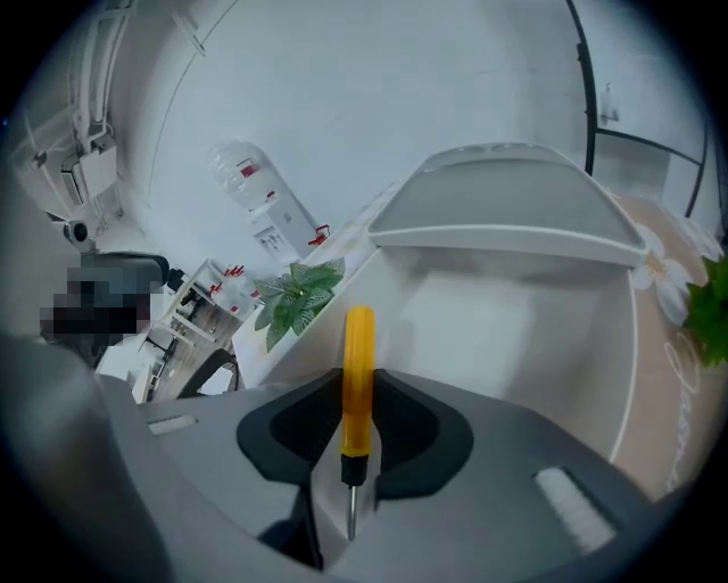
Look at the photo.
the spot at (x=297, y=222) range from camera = 106.6 cm
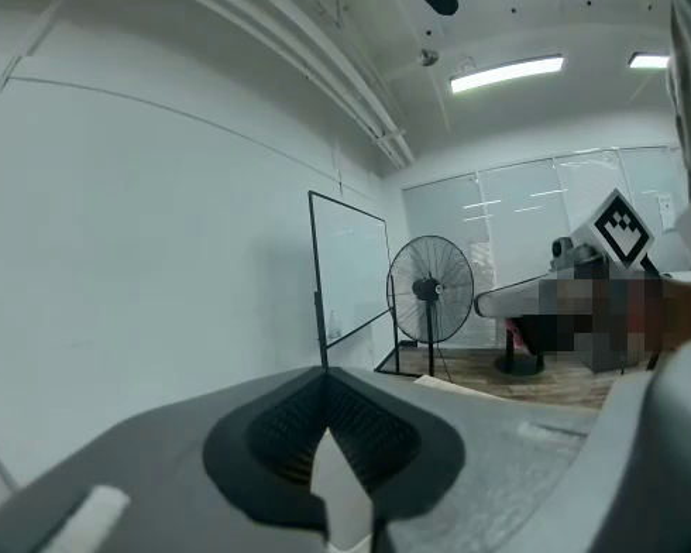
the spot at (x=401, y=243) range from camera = 292.1 cm
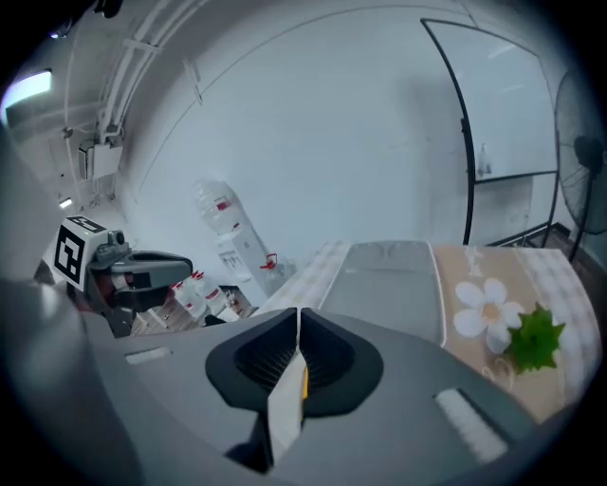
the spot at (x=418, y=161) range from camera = 68.6 cm
